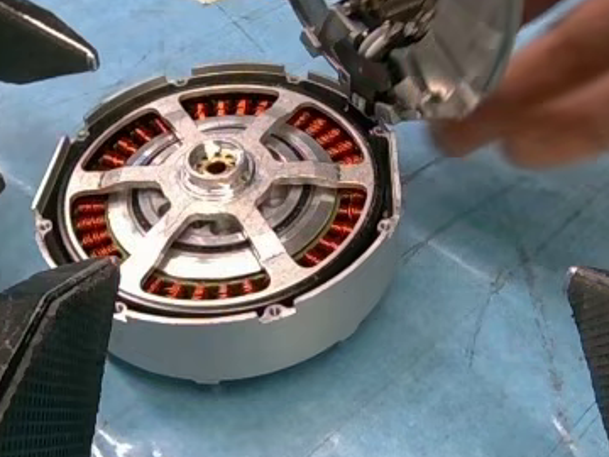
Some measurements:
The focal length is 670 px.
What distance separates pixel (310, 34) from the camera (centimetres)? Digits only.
18.0
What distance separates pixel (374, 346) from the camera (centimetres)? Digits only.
17.1
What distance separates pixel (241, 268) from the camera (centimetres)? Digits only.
15.4
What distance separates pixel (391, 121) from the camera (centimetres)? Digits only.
17.4
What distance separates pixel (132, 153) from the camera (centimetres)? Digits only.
18.0
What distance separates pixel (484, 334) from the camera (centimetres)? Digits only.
17.0
